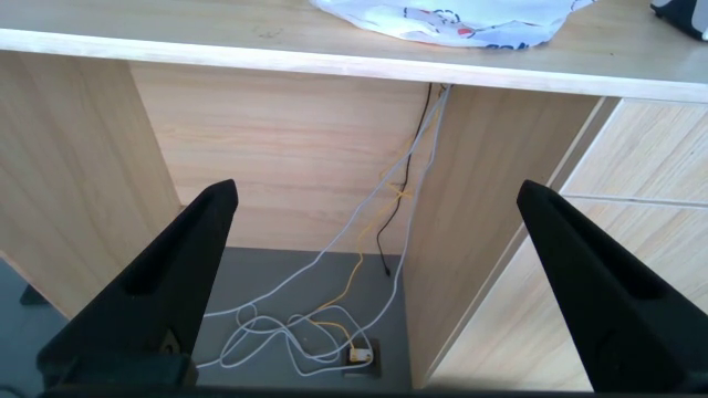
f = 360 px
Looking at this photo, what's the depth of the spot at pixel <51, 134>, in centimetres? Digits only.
65.0
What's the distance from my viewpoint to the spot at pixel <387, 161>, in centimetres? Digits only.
104.2
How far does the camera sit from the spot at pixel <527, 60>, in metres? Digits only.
0.329
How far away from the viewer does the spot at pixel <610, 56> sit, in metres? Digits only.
0.356
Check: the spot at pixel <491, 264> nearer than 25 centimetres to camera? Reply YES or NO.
NO.
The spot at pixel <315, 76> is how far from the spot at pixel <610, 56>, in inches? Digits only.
25.1
